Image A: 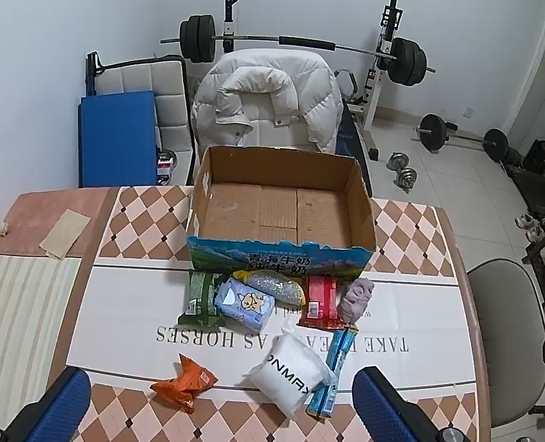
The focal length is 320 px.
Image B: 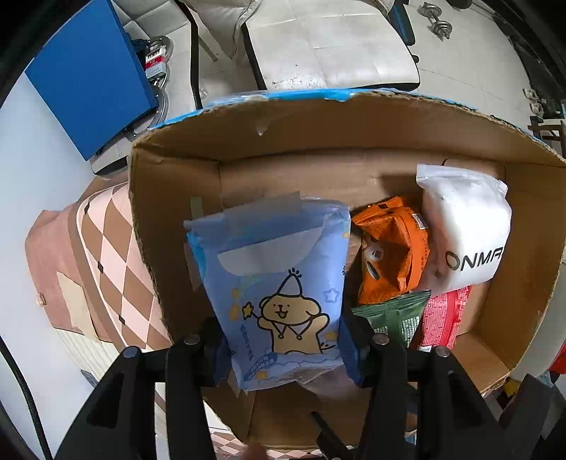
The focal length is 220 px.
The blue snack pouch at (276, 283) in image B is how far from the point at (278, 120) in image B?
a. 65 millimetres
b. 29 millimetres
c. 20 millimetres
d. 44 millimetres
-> a.
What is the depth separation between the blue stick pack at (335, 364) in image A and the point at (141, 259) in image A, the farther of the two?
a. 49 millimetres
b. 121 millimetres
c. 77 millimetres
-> b.
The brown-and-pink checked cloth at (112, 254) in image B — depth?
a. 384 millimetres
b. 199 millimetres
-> b.
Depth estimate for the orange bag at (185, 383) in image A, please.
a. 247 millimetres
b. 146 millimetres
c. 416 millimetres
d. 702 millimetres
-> c.
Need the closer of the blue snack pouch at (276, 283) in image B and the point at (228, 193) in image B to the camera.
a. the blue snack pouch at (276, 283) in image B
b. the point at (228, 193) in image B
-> a.
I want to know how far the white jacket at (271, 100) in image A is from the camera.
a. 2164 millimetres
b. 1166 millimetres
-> b.
